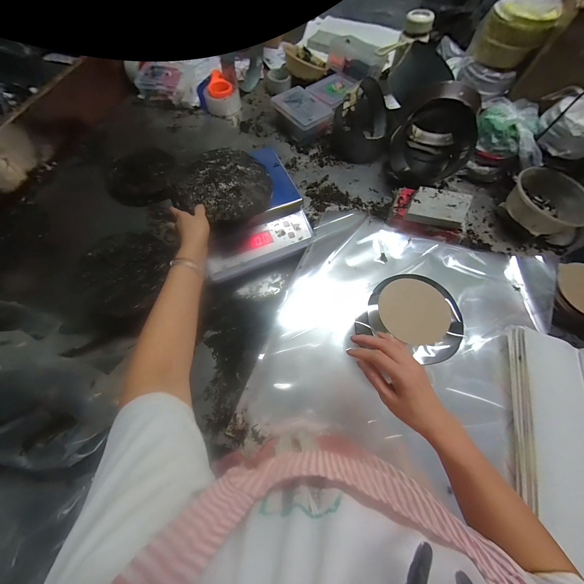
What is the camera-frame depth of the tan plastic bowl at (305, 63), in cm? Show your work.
Edges: (283, 45), (325, 75)
Physical size across the line of sight ≈ 20.3 cm
Size in the image = √((325 − 283)² + (75 − 45)²) = 52 px
Focal length ≈ 250 px
Distance = focal length × physical size / size in the image = 250 × 20.3 / 52 = 97.6 cm
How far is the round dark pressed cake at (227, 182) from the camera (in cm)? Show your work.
Edges: (169, 186), (272, 186)
Physical size across the line of sight ≈ 22.9 cm
Size in the image = 272 − 169 = 103 px
Distance = focal length × physical size / size in the image = 250 × 22.9 / 103 = 55.6 cm
